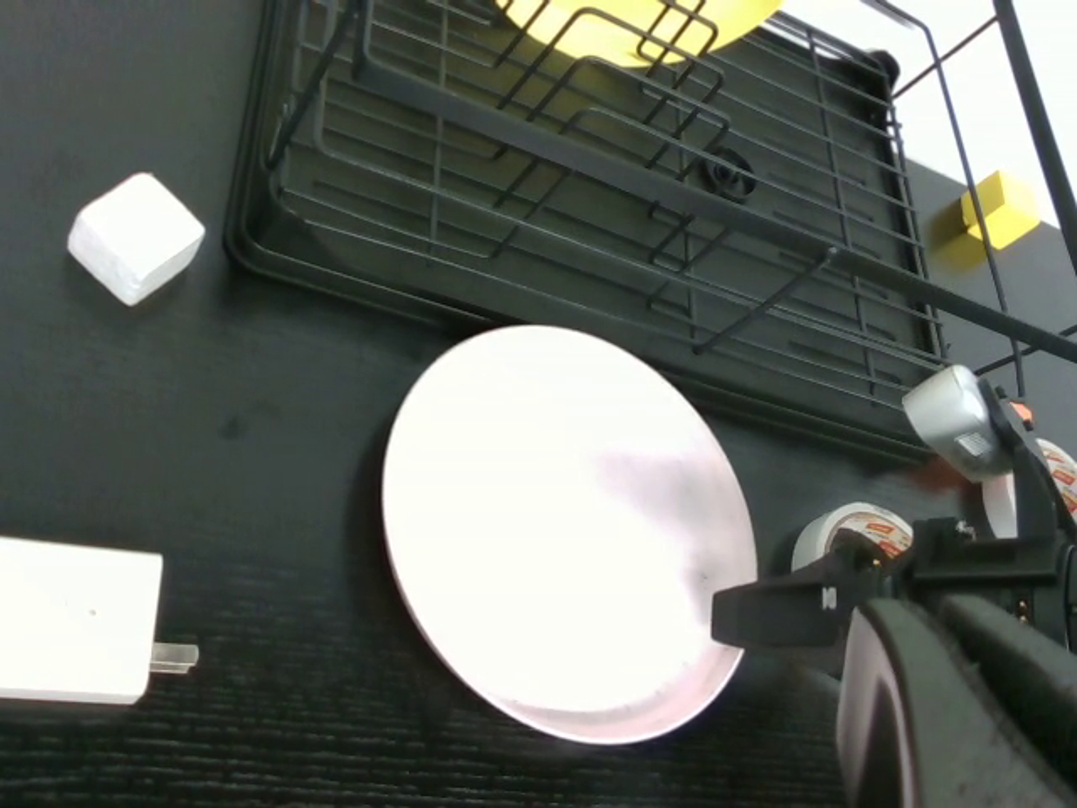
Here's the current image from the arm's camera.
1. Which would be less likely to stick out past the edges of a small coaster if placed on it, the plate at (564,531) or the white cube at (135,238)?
the white cube
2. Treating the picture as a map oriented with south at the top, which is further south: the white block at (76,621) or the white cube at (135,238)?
the white cube
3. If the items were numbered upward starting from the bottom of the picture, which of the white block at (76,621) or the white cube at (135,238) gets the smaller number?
the white block
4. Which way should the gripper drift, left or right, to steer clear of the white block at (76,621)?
right
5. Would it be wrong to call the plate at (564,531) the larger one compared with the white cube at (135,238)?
no
